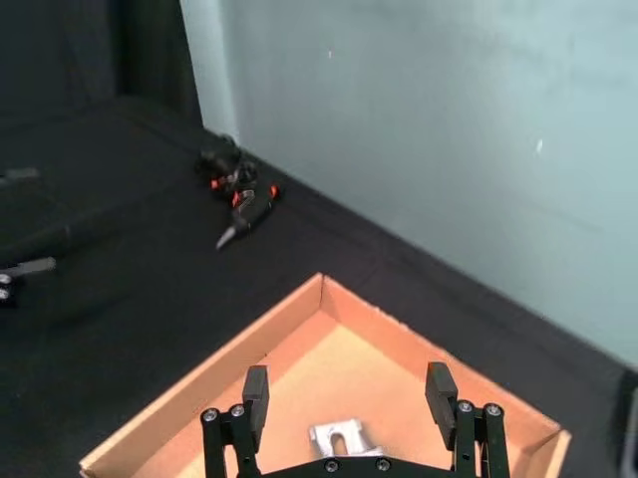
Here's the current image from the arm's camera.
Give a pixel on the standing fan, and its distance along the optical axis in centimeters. There isn't a standing fan in this view.
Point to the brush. I'd need a view that shows the brush, and this one doesn't.
